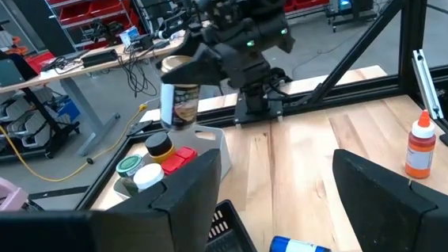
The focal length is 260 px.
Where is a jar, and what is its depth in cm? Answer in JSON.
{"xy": [130, 164], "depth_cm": 43.6}
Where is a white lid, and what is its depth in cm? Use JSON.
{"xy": [148, 175], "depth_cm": 39.6}
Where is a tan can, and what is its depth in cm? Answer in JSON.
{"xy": [178, 94], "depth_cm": 37.3}
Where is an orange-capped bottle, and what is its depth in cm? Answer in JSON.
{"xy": [421, 136], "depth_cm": 36.7}
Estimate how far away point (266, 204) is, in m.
0.44
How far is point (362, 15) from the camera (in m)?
3.72
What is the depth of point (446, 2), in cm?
359.0
